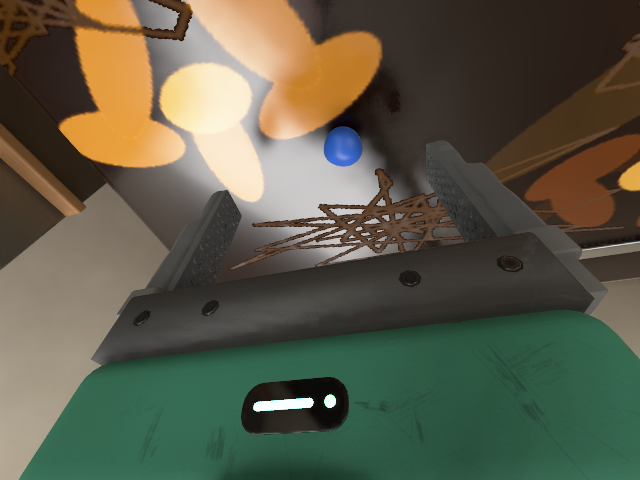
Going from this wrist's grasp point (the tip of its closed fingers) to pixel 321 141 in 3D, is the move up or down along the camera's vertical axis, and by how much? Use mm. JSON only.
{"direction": "up", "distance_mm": 38}

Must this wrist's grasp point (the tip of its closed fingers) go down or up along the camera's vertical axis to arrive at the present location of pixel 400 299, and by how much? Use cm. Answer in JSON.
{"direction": "down", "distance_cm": 4.5}

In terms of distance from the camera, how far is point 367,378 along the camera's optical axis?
0.045 metres

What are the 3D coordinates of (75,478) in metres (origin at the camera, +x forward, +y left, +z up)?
(0.045, 0.042, -0.041)

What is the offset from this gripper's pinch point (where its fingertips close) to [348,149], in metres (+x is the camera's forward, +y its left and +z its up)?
(0.017, -0.016, 0.025)

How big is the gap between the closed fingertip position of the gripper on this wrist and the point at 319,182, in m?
0.062

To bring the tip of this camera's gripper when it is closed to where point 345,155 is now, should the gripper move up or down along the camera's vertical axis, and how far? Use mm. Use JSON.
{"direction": "up", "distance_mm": 22}

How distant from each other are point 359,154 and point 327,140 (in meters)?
0.023

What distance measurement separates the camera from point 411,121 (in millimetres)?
177

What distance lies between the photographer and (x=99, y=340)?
34.37 inches

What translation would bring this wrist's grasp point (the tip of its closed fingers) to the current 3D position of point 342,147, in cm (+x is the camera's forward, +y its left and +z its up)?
(1.7, -1.2, 2.6)

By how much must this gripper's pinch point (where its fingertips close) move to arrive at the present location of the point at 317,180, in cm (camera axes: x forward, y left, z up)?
(5.9, 0.5, 1.5)

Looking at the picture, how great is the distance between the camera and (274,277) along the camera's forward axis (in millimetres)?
70

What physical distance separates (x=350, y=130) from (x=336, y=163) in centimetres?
2.2

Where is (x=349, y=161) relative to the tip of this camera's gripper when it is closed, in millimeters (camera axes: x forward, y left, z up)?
(23, -17, 19)

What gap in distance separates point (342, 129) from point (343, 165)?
0.074 ft

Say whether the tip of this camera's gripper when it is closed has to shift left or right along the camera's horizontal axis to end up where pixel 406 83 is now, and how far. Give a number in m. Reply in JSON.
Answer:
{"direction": "right", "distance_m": 0.051}

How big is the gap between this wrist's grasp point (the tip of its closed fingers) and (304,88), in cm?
6.6

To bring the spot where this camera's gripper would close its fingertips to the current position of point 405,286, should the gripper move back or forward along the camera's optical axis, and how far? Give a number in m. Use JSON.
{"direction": "back", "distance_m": 0.091}

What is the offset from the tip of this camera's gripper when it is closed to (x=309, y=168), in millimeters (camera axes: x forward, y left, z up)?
(52, 11, 23)
